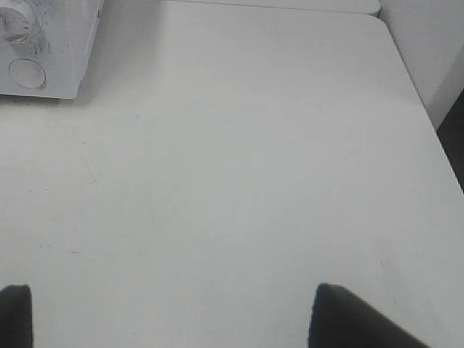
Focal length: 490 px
Operator: sideways and vertical correction to aim the gripper at the round button near 26,72?
[A] right by 13.7 centimeters and up by 1.0 centimeters
[B] left by 13.7 centimeters and up by 1.0 centimeters
Robot: B
Operator: What is the distance between the camera and the round button near 26,72?
[A] 48.9 centimeters
[B] 23.9 centimeters
Robot: A
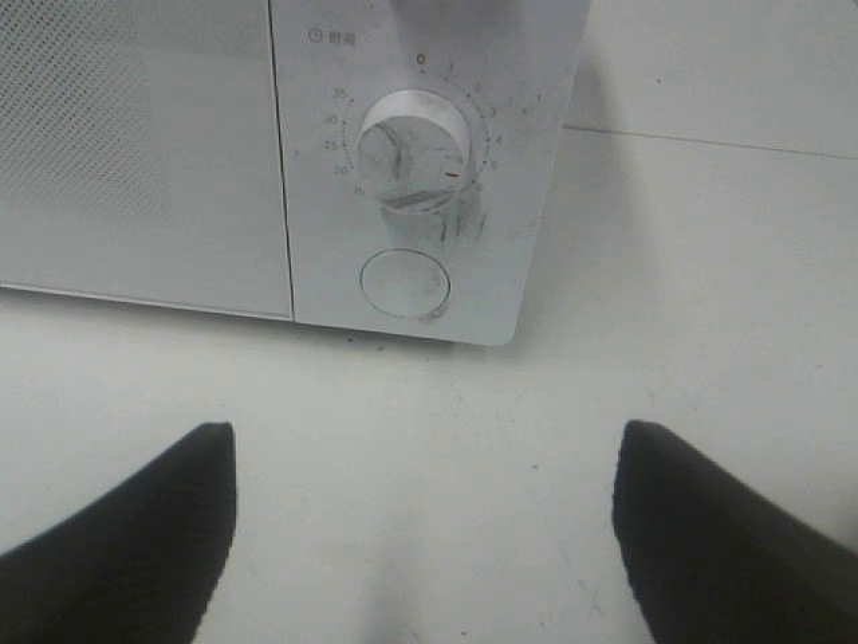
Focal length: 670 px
Operator: sideways and vertical correction to aim the gripper at the timer knob?
[A] left by 0.2 centimeters and up by 4.5 centimeters
[B] left by 0.2 centimeters and down by 4.5 centimeters
Robot: A
Operator: What is the distance between the camera and the timer knob?
[A] 9.5 centimeters
[B] 20.5 centimeters
Robot: B
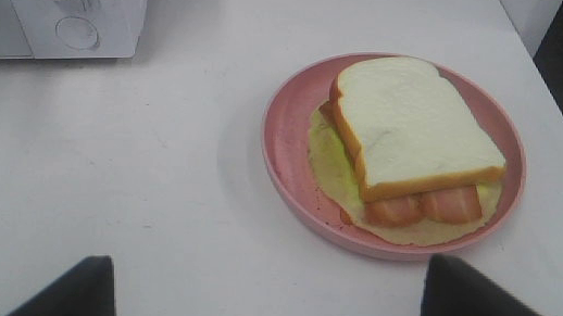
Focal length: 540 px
Operator: sideways and vertical correction to aim the gripper at the round button near 76,33?
[A] right by 16.4 centimeters and up by 0.1 centimeters
[B] left by 16.4 centimeters and up by 0.1 centimeters
Robot: B
Operator: What is the distance between the camera and the round button near 76,33?
[A] 48.4 centimeters
[B] 94.8 centimeters
Robot: A
